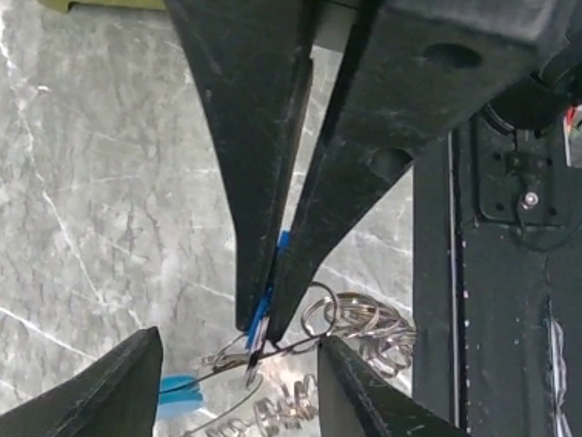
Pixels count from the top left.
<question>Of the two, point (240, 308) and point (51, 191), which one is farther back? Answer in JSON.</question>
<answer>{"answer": "point (51, 191)"}</answer>
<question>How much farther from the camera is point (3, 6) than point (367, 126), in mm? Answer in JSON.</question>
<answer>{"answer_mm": 367}</answer>
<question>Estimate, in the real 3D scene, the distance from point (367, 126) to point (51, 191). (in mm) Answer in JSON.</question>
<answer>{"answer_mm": 367}</answer>
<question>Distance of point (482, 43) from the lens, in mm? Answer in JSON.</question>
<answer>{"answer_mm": 74}</answer>
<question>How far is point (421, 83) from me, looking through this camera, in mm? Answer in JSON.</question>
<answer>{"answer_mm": 87}</answer>
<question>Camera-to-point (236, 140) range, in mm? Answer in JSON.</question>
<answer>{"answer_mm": 114}</answer>
